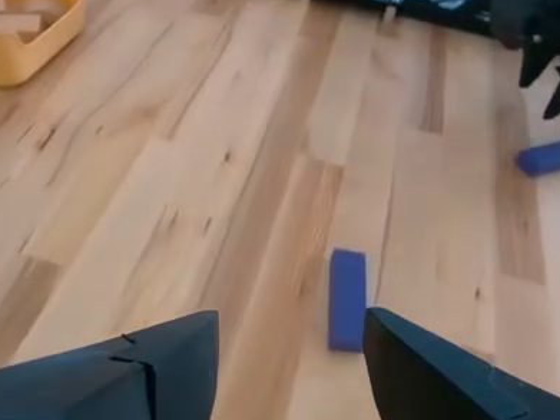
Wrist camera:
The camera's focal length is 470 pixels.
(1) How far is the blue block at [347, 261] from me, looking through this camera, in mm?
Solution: Depth: 346 mm.
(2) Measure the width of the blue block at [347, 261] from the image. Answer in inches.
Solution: About 1.0 in.
